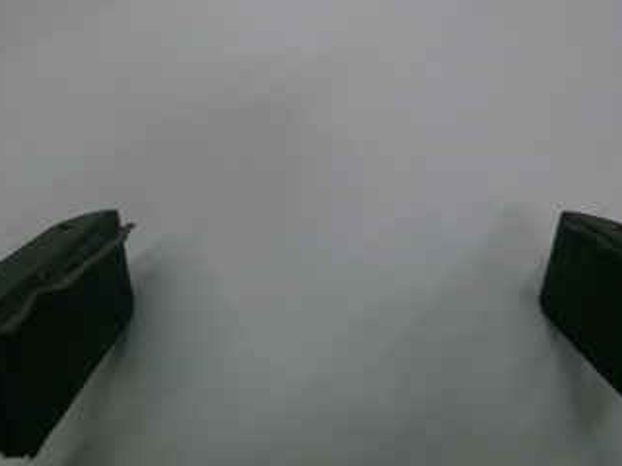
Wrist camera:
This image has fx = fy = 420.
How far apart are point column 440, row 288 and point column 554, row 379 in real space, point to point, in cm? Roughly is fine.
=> Looks like 3 cm.
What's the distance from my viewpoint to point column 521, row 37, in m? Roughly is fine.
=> Close to 0.13 m.
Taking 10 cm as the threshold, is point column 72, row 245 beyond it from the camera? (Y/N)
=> N.
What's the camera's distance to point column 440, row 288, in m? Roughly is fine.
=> Around 0.10 m.
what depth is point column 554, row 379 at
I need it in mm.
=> 89 mm, roughly.
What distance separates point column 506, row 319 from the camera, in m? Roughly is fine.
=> Estimated at 0.09 m.
